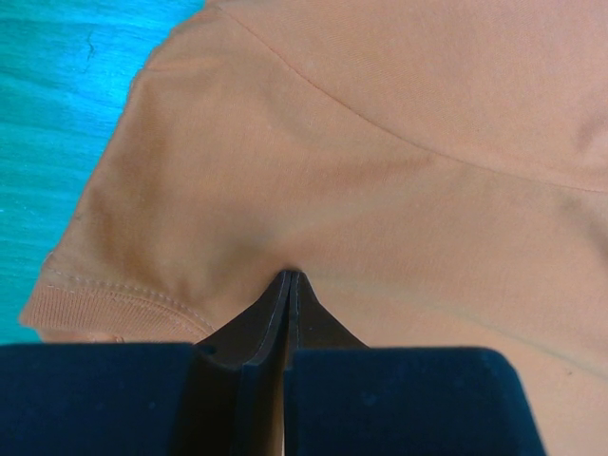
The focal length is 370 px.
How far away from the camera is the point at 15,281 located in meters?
0.141

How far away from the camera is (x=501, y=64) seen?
12.1 centimetres

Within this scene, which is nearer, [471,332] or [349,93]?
[349,93]

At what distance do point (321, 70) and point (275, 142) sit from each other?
2.8cm

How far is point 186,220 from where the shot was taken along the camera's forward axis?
0.135m

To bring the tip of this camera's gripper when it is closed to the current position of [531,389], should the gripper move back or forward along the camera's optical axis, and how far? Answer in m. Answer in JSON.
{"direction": "forward", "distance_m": 0.025}

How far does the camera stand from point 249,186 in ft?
0.425

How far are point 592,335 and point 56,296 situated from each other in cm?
22.0

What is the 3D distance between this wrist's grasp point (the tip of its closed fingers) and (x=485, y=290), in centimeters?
7.9

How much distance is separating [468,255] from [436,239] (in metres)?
0.015

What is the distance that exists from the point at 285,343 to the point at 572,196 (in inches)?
4.81

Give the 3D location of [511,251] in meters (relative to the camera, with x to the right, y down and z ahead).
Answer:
(0.080, 0.007, 0.144)

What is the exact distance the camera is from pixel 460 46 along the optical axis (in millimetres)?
119

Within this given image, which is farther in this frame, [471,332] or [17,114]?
[471,332]

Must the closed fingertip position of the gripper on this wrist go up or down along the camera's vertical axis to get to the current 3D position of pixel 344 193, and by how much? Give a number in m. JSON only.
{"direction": "up", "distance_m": 0.033}

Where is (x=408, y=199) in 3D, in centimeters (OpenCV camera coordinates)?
(3.6, -1.2, 13.4)

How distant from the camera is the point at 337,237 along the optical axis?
136 mm

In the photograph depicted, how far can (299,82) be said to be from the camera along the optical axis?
0.122 meters

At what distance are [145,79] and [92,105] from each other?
0.068ft

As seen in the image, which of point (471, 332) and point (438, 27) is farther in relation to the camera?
point (471, 332)

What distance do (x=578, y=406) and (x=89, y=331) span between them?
223 millimetres

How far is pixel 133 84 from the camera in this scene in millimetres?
119

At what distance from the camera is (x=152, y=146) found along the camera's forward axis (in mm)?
126

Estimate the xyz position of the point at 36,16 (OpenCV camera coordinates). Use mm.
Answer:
(-82, -65, 111)

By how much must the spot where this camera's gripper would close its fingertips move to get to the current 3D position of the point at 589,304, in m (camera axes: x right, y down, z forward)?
(0.125, 0.012, 0.005)
